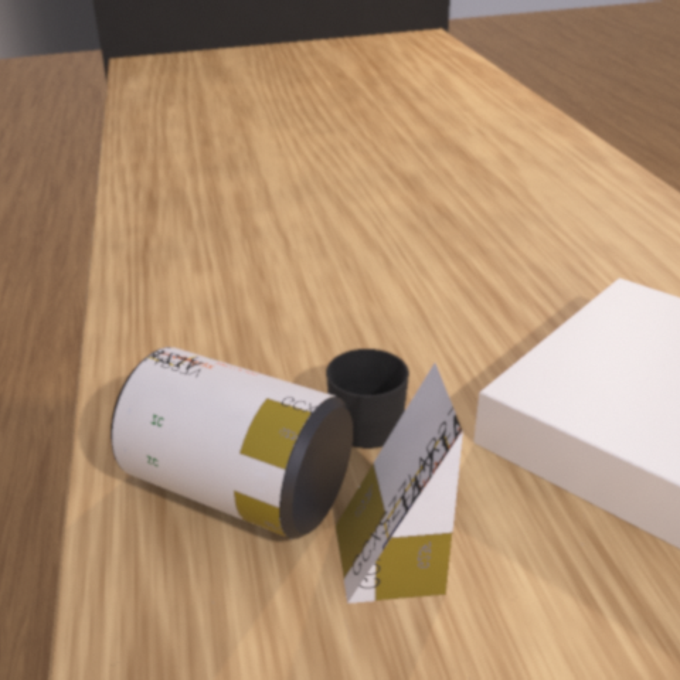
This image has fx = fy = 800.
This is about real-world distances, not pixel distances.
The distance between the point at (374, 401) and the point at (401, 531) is 104 millimetres.
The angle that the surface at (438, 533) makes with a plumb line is 0°.
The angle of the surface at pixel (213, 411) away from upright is 61°.
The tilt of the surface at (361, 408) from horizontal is 87°.
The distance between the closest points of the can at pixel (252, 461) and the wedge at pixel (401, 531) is 6 millimetres.
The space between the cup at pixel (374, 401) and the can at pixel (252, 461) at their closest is 21 millimetres.
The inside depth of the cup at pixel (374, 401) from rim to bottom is 35 millimetres.
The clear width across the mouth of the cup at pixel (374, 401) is 45 millimetres.
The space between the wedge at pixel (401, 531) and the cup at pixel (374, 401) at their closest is 55 millimetres.
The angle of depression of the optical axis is 34°.
